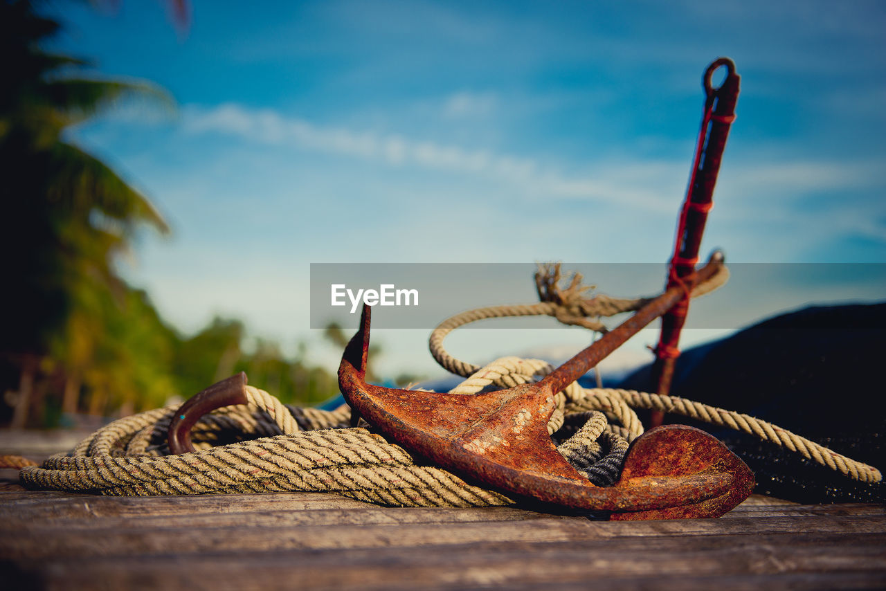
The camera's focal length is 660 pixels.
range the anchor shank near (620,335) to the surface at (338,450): 262 millimeters
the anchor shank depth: 553 millimeters
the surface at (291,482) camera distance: 417 millimeters
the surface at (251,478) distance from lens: 419 millimeters
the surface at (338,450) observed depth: 419 millimeters
